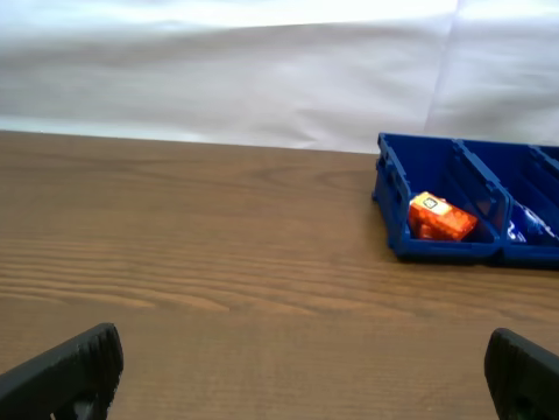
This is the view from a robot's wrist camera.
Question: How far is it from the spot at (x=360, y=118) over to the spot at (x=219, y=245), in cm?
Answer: 30.5

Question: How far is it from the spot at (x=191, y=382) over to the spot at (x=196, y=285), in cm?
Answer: 9.6

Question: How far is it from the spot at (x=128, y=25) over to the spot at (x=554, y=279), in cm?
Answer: 60.0

